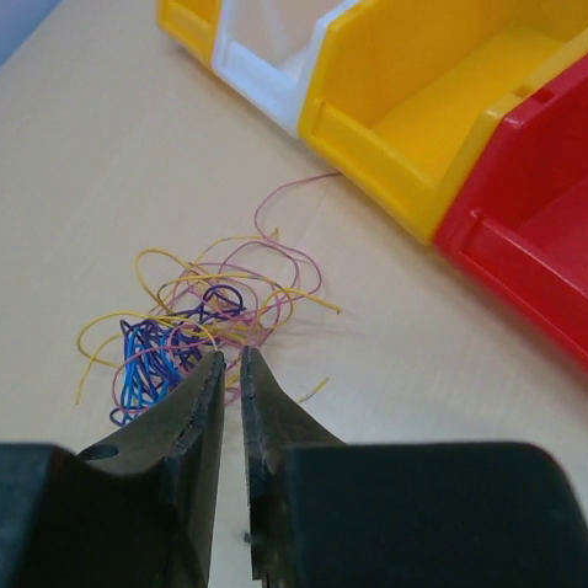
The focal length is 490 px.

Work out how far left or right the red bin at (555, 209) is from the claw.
Right: 16.5 cm.
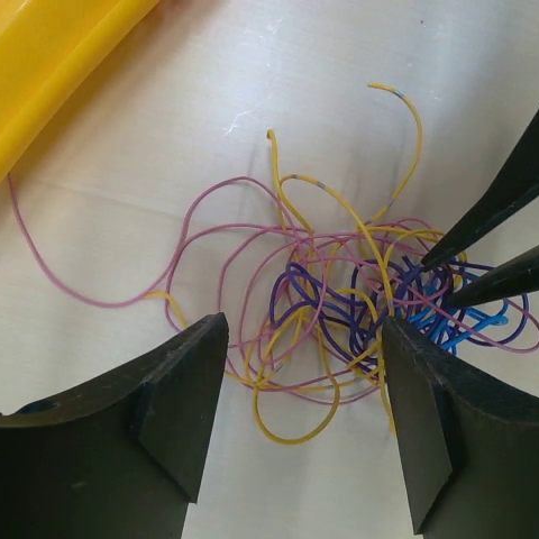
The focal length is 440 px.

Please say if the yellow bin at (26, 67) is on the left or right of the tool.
Left.
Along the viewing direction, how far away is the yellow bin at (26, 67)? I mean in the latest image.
14.1 cm.
